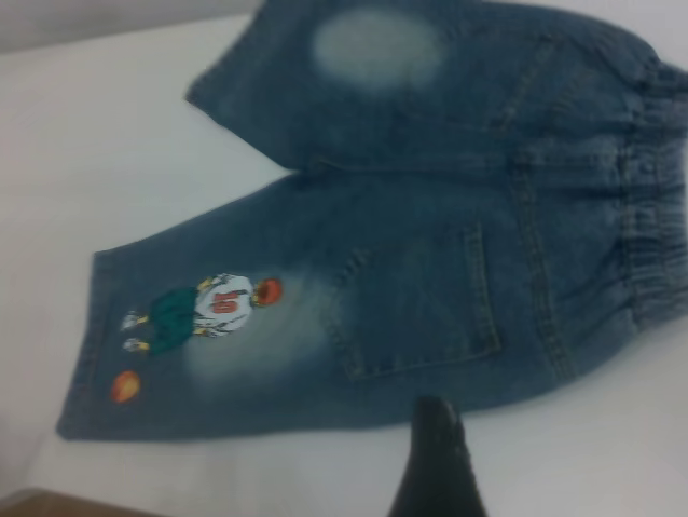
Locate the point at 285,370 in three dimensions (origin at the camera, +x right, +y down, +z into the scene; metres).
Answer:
(-0.046, 0.089, 0.517)

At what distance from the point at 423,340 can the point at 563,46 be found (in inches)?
11.87

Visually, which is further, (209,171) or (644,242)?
(209,171)

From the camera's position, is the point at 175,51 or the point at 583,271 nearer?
the point at 583,271

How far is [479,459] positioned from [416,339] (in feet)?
0.31

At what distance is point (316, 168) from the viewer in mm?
628

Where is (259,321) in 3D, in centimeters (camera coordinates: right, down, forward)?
(-7.1, 5.3, 54.9)

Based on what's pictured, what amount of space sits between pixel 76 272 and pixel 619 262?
50.9 centimetres

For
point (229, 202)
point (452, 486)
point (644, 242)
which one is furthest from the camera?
point (229, 202)

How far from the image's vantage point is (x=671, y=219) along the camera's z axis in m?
0.47

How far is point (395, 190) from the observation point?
0.58 meters

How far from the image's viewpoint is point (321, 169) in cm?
62.8

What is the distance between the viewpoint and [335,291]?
535 mm

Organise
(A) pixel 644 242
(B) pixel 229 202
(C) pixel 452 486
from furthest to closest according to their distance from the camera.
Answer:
(B) pixel 229 202 > (A) pixel 644 242 > (C) pixel 452 486

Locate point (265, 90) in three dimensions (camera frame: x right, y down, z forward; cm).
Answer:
(-8.5, -18.3, 71.4)

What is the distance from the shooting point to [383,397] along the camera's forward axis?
1.573ft

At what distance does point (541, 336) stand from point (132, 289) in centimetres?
38.3

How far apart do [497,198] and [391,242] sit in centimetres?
9.2

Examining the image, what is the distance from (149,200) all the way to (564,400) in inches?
18.12

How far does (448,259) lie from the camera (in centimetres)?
51.2

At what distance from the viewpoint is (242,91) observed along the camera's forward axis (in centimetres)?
72.9

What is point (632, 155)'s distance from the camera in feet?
1.64
